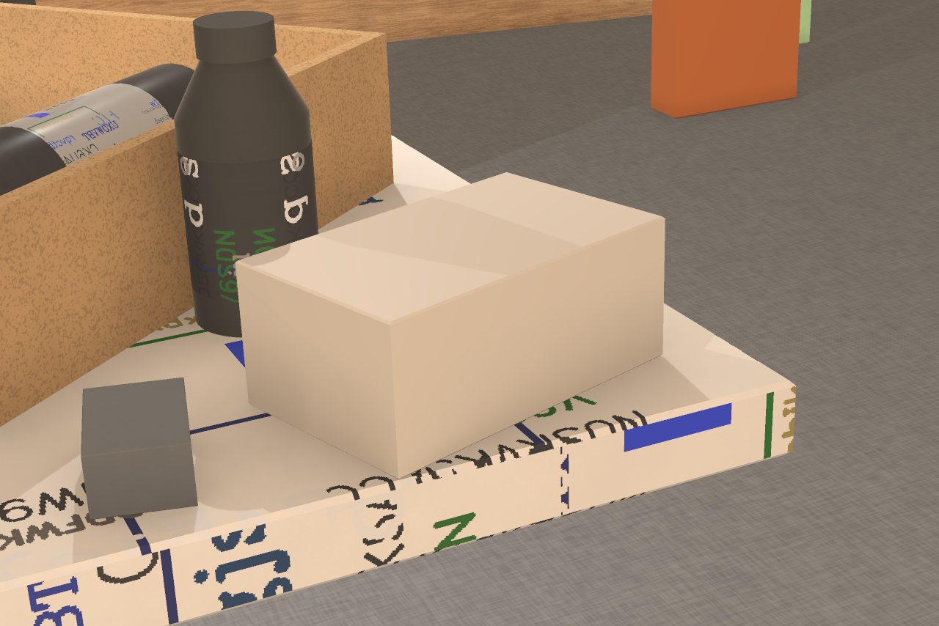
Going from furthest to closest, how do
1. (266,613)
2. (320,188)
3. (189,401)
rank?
(266,613), (320,188), (189,401)

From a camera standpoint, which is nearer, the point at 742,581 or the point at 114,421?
the point at 114,421

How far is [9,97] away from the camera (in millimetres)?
860

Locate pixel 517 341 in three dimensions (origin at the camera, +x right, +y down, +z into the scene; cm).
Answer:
(1.6, 0.9, 52.2)

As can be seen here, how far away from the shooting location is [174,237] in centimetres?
62.1

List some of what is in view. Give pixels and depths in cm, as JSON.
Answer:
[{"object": "bottle", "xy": [240, 160], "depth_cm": 58.1}, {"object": "box", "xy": [450, 317], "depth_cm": 49.7}]

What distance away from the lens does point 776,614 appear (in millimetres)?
1567

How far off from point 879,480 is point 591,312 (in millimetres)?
1348

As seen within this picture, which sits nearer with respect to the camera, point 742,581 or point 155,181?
point 155,181

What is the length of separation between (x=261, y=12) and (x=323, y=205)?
142mm

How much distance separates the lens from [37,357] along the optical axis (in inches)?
21.93

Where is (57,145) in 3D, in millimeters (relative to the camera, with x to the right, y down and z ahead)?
(-173, -70, 662)

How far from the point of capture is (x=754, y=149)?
118.13 inches

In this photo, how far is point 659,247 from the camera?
1.846 ft

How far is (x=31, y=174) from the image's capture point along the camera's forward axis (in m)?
0.643

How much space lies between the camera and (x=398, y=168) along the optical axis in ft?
2.634

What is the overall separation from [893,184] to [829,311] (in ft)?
2.000

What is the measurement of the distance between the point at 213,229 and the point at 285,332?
0.088 metres
